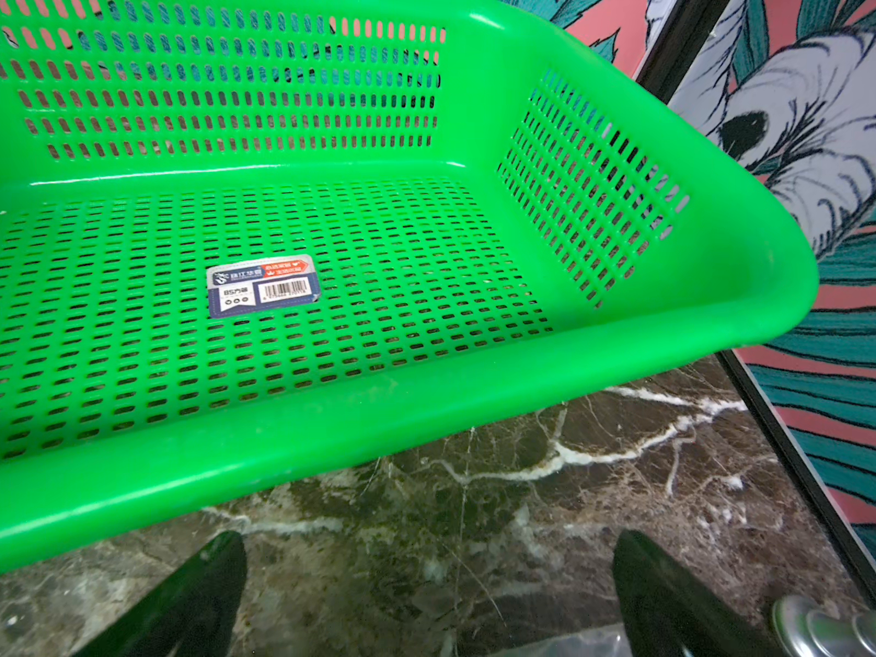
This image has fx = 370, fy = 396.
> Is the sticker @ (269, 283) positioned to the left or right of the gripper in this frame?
Going by the photo, left.
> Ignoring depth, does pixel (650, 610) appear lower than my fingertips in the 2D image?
Yes.
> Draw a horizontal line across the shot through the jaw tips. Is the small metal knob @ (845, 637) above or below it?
The small metal knob @ (845, 637) appears below the jaw tips in the shot.
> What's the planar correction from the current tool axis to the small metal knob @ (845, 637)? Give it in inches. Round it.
You'd move 7 inches to the right and 3 inches down.
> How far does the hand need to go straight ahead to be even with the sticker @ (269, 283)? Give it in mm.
Something like 134 millimeters.
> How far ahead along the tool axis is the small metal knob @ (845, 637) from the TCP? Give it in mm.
Something like 25 millimeters.
